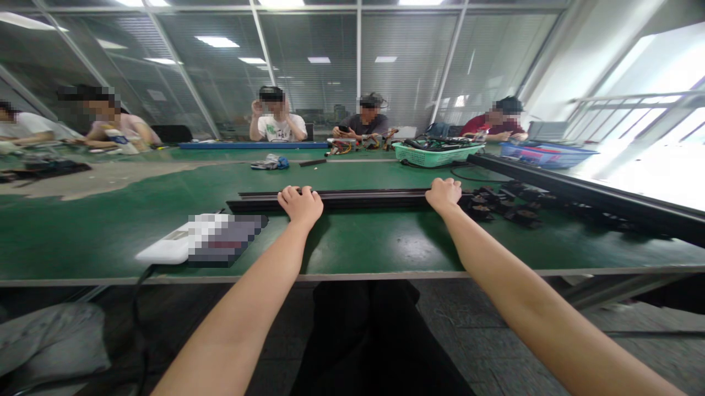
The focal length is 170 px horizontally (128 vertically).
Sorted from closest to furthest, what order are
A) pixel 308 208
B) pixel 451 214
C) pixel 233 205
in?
pixel 451 214 → pixel 308 208 → pixel 233 205

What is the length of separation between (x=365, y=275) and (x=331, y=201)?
24.7 centimetres

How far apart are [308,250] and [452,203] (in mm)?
314

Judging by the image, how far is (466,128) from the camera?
174.4cm

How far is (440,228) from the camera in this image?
385mm

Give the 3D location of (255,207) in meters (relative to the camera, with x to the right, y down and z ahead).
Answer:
(-0.259, 0.011, 0.444)

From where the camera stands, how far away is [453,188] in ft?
1.292

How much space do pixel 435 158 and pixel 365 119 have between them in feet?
3.854

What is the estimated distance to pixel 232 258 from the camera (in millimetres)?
281

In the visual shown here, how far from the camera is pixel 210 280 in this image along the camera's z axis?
0.254 m

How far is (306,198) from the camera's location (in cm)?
38.5

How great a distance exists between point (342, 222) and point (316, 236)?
2.76 inches

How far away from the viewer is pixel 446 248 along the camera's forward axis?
0.331 metres

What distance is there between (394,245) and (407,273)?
74 millimetres

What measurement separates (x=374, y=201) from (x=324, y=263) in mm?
235

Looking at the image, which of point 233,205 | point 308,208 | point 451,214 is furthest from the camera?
point 233,205

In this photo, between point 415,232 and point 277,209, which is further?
point 277,209

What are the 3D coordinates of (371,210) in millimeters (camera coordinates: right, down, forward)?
(41, 22, 428)

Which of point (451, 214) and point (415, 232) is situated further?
point (415, 232)

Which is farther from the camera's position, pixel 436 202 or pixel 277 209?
pixel 277 209

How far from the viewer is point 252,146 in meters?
1.283

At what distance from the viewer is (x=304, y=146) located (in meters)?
1.254

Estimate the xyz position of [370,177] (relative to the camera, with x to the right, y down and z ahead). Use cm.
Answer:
(6.4, -14.6, 71.6)
